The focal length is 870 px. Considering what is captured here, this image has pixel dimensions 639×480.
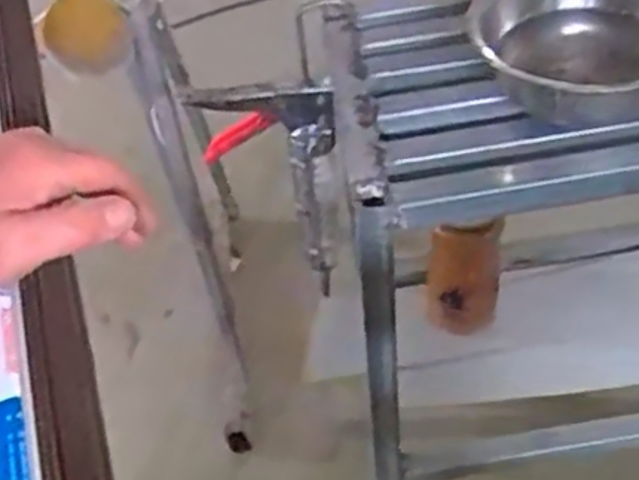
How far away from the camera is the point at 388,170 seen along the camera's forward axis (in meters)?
0.735

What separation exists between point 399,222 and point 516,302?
474mm

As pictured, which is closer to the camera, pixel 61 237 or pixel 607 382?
pixel 61 237

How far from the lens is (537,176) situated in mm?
699

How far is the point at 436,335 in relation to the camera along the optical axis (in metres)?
1.112

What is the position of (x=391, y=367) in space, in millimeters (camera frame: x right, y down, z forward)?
(72, 127, 861)

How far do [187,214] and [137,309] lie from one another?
1.142 ft

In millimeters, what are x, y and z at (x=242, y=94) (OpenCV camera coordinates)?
(-82, -158, 967)

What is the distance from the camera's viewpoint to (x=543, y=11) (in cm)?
86.0

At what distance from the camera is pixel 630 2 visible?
79.1 cm

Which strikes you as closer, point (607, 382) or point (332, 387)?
point (607, 382)

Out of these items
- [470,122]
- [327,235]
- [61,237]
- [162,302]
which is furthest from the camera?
[162,302]

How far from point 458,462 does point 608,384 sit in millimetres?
238

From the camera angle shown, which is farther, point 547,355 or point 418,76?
point 547,355

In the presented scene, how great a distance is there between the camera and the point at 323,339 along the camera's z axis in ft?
3.992

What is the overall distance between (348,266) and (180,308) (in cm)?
49.1

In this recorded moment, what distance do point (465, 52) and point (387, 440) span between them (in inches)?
16.73

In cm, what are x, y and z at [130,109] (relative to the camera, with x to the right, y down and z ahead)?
(-24.5, -16.9, 116.6)

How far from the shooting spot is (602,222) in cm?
119.5

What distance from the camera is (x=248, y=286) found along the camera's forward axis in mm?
1499

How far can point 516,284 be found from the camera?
1.136m

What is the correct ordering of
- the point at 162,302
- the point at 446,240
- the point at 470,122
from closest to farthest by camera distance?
1. the point at 470,122
2. the point at 446,240
3. the point at 162,302

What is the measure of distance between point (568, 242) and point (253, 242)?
57.5 centimetres
